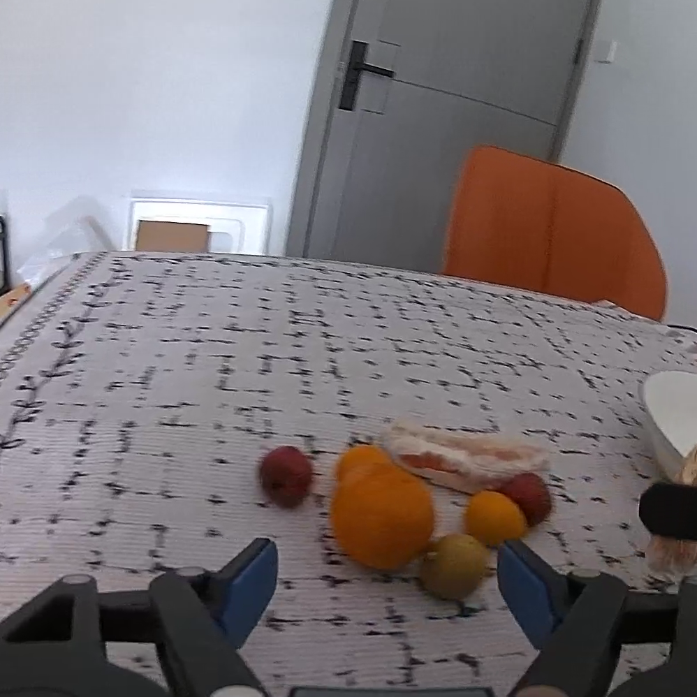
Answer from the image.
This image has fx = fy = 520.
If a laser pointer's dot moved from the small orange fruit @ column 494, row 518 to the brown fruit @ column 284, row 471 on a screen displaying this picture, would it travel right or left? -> left
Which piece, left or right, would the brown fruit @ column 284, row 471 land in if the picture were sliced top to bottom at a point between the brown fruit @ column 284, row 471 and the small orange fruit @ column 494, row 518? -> left
